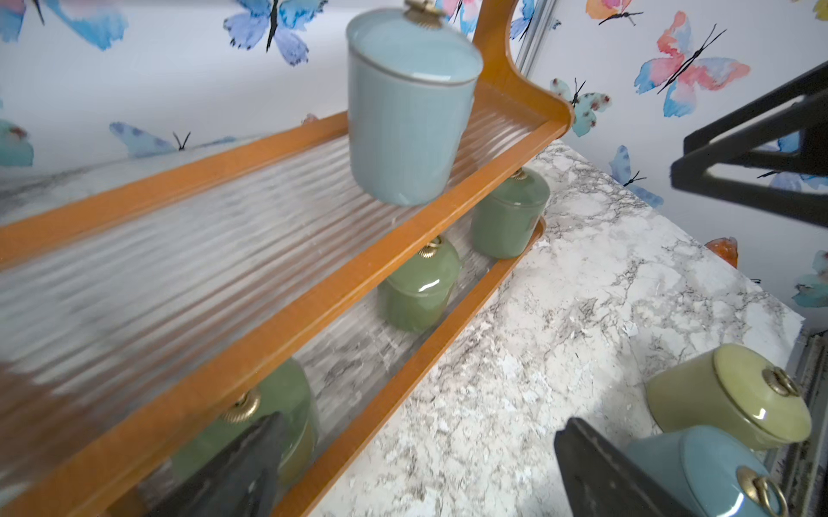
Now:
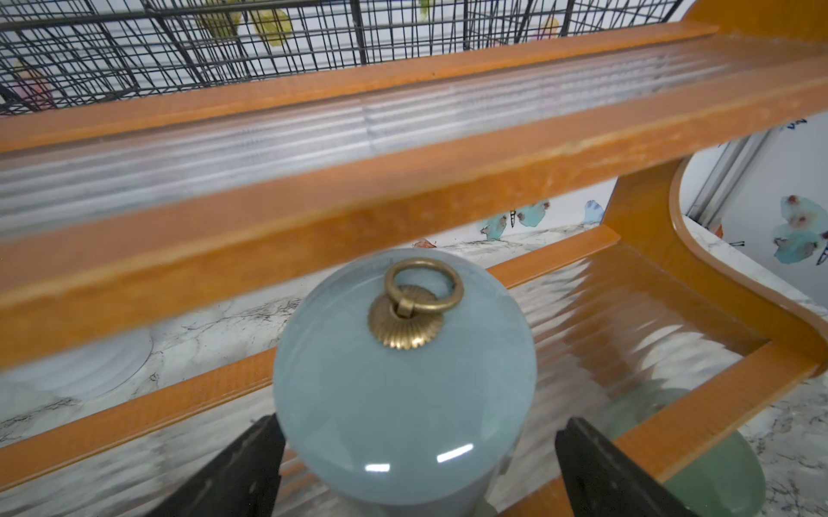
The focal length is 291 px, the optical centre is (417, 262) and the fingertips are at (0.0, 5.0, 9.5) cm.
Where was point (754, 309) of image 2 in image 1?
[540, 105]
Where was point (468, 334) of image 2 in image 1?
[448, 36]
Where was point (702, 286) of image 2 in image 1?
[521, 98]
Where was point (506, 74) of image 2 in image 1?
out of view
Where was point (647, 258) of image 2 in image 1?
[494, 88]
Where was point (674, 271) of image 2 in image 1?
[508, 92]
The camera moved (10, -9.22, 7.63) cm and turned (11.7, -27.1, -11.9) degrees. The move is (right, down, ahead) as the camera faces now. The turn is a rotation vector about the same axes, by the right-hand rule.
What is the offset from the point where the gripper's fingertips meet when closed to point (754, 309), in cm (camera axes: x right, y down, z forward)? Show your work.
Same point in image 1: (540, 105)
Lens distortion: small, but non-square pixels can throw off triangulation
Estimated depth ≈ 17.5 cm
Right of the camera ≈ 20.3 cm
Down from the camera ≈ 2.6 cm
From the fingertips = (right, down, depth) - fingertips = (20.3, 2.6, 17.5) - (0.0, 5.0, 9.5) = (20.3, -2.4, 8.0) cm
Would closing now pinch that exact spot? no
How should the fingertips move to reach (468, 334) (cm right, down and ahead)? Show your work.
Same point in image 1: (448, 36)
Lens distortion: small, but non-square pixels can throw off triangulation
Estimated depth ≈ 8.3 cm
Right of the camera ≈ 1.4 cm
Down from the camera ≈ 1.9 cm
From the fingertips = (right, down, depth) - fingertips = (1.4, 1.9, 8.3) - (0.0, 5.0, 9.5) = (1.4, -3.1, -1.2) cm
Would closing now pinch that exact spot? no
